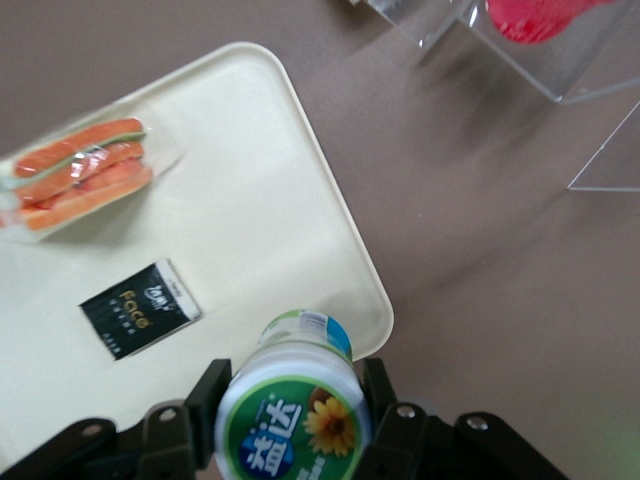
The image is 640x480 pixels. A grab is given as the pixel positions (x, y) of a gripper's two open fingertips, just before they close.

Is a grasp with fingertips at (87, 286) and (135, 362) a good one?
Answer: Yes

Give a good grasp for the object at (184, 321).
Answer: [[120, 266], [170, 344]]

